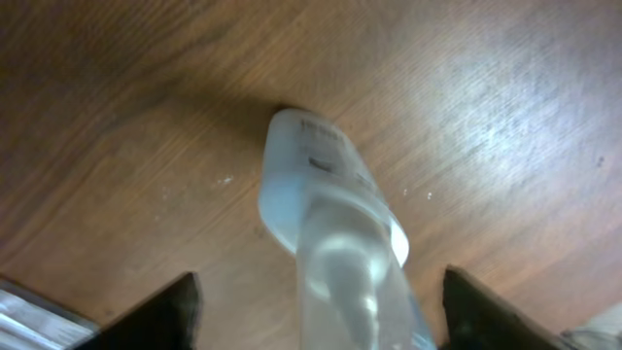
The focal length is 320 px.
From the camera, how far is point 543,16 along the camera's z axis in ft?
0.554

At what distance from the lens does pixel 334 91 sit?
0.180 m

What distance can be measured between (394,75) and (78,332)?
0.290m

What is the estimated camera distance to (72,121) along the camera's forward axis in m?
0.178

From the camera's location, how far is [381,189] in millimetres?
211

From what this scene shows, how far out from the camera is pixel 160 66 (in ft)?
0.553

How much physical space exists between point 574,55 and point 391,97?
0.107 metres

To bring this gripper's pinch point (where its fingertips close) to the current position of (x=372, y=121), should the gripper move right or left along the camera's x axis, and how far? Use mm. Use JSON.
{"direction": "right", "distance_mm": 39}

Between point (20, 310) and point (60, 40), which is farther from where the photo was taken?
point (20, 310)

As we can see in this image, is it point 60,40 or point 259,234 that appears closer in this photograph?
point 60,40

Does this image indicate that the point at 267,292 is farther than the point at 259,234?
Yes

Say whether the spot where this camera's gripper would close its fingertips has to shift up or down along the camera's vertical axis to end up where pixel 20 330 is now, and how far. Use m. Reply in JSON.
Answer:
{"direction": "down", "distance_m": 0.069}

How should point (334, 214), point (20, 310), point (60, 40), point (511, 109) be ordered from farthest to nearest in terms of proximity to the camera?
point (20, 310), point (511, 109), point (60, 40), point (334, 214)

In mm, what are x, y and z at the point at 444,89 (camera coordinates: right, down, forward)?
(80, -49, 184)

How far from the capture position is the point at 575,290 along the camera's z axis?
27.0 centimetres

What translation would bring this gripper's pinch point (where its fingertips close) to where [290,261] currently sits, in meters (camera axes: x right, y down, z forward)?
(-0.013, 0.030, 0.139)

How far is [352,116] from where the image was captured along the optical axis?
0.188m

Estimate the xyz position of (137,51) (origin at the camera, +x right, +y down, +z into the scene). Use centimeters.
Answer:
(-9.0, -6.5, 16.4)

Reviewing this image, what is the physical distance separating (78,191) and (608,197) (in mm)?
365

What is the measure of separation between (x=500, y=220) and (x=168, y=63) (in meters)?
0.243

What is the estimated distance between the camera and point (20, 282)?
0.227 meters

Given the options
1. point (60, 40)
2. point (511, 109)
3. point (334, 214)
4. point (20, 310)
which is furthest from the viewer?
point (20, 310)

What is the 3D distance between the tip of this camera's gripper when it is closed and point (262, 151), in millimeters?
114

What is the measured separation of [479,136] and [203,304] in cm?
23.5

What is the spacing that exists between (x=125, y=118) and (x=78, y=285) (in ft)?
0.465

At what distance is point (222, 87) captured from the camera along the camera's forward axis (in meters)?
0.175

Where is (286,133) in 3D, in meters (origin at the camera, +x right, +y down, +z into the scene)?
(-0.010, -0.019, 0.148)
